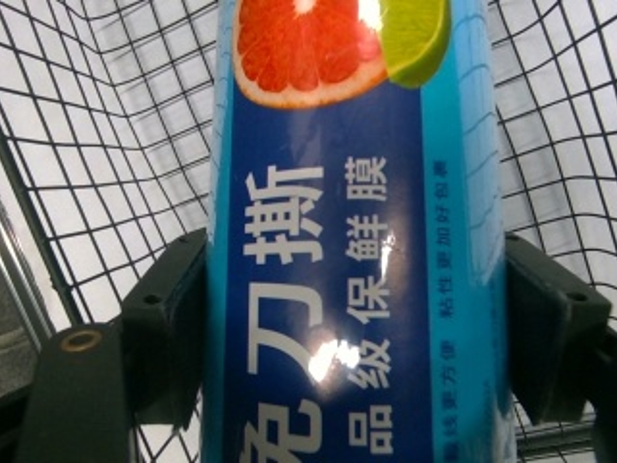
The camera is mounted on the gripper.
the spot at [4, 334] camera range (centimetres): 109
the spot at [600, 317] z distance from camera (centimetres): 7
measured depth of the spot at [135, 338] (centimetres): 7
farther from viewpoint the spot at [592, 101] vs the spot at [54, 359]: spot at [592, 101]
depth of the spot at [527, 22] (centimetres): 14
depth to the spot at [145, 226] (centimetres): 18
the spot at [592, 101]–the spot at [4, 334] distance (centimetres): 135
